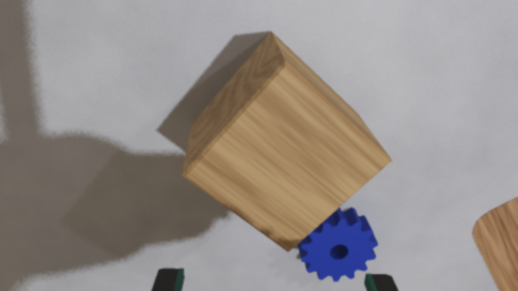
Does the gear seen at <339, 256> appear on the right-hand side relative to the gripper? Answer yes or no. yes
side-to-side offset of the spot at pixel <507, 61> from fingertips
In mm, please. right by 105 mm
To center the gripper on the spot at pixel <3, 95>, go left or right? left
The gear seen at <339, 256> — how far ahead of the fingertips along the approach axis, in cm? about 7 cm
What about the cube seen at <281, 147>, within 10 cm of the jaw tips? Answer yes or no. yes
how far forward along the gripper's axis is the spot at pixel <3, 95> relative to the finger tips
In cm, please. about 7 cm
